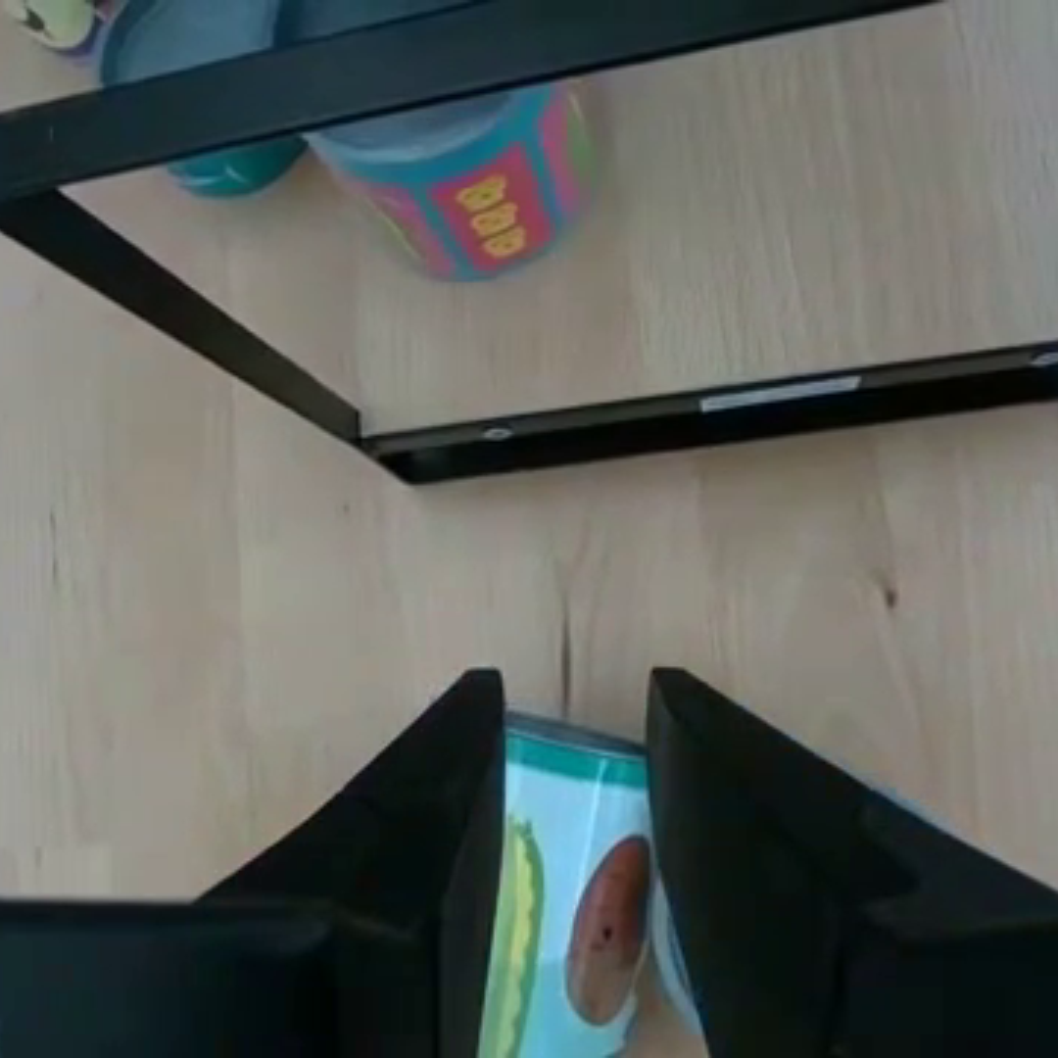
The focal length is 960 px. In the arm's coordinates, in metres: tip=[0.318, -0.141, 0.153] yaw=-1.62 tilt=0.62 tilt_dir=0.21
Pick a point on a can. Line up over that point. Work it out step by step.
Can: at (574, 856)
Where the gripper would land: (628, 750)
Error right in the picture ≈ -0.010 m
Error up in the picture ≈ -0.024 m
Picture right, in the arm's axes = (cos(yaw), sin(yaw)) = (cos(-1.62), sin(-1.62)) = (-0.049, -0.999)
Picture up, in the arm's axes = (-sin(yaw), cos(yaw)) = (0.999, -0.049)
Move = error right × picture right + error up × picture up = -0.010 × (-0.049, -0.999) + (-0.024) × (0.999, -0.049) = (-0.023, 0.011) m
Goal = tip + move = (0.318, -0.141) + (-0.023, 0.011) = (0.295, -0.130) m
Length of the move = √((-0.023)² + 0.011²) = 0.025 m
Already lined up (within 0.02 m)? 0.025 ≥ 0.02, so no
